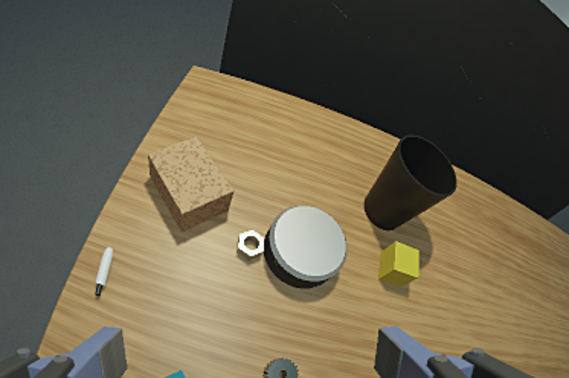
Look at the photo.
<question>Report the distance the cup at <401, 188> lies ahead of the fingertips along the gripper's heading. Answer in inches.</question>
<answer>8.0</answer>
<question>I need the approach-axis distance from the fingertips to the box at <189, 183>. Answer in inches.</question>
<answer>7.9</answer>
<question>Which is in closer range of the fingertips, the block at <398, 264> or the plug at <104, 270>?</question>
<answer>plug</answer>
